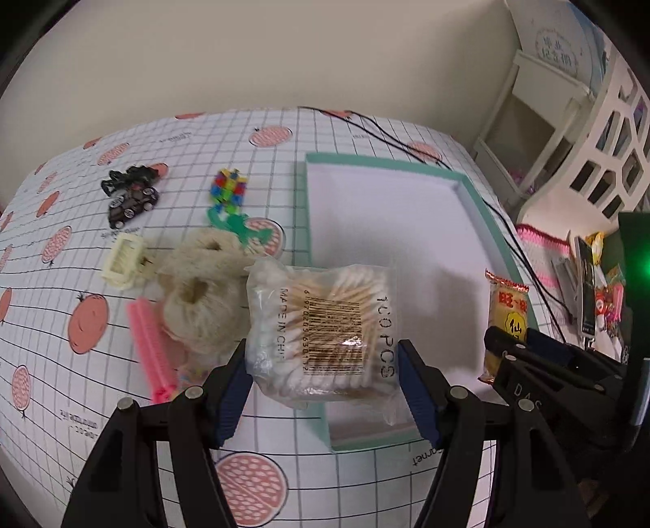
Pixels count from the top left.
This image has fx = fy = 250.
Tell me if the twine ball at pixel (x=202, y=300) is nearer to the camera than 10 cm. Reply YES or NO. NO
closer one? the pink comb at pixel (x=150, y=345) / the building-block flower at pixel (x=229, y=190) the pink comb
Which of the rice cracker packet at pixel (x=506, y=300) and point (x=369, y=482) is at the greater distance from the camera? the rice cracker packet at pixel (x=506, y=300)
